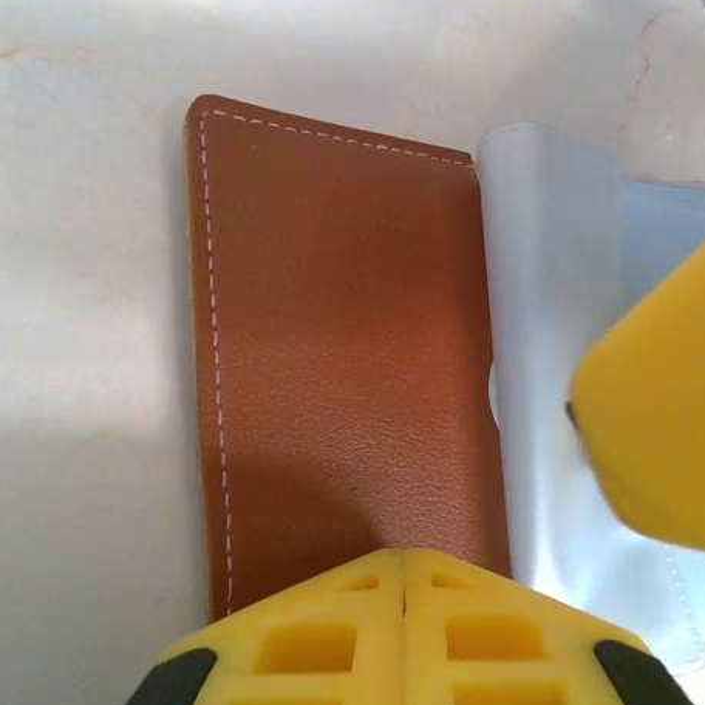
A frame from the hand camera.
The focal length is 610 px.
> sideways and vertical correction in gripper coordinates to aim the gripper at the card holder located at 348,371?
1.0 cm left / 2.5 cm up
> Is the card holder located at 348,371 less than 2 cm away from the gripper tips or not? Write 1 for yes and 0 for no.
0
